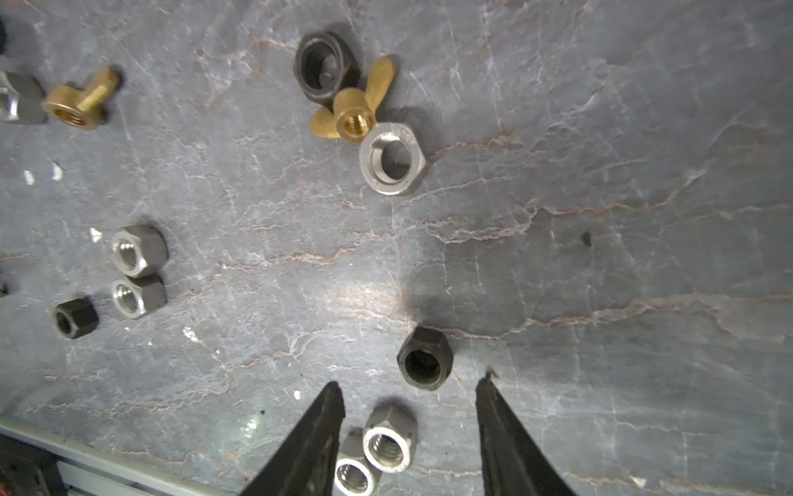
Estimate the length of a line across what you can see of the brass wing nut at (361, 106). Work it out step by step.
Real size ≈ 3.2 cm
Opposite edges: (325, 137), (392, 80)
Size in pixels = √((392 - 325)² + (137 - 80)²) = 88 px
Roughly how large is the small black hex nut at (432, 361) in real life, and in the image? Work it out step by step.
Real size ≈ 2.2 cm
Opposite edges: (402, 346), (451, 370)
Size in pixels = √((451 - 402)² + (370 - 346)²) = 55 px
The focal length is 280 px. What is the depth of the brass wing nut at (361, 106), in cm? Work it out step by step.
Distance = focal length × real size / size in pixels = 280 × 3.2 / 88 = 10.2 cm
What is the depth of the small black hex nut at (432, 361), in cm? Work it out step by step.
Distance = focal length × real size / size in pixels = 280 × 2.2 / 55 = 11.2 cm
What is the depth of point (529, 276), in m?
0.108
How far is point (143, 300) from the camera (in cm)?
15.6
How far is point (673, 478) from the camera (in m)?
0.110
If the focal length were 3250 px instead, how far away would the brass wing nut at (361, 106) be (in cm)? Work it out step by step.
Distance = focal length × real size / size in pixels = 3250 × 3.2 / 88 = 118.2 cm
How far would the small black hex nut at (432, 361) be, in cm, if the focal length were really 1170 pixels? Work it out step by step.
Distance = focal length × real size / size in pixels = 1170 × 2.2 / 55 = 46.8 cm
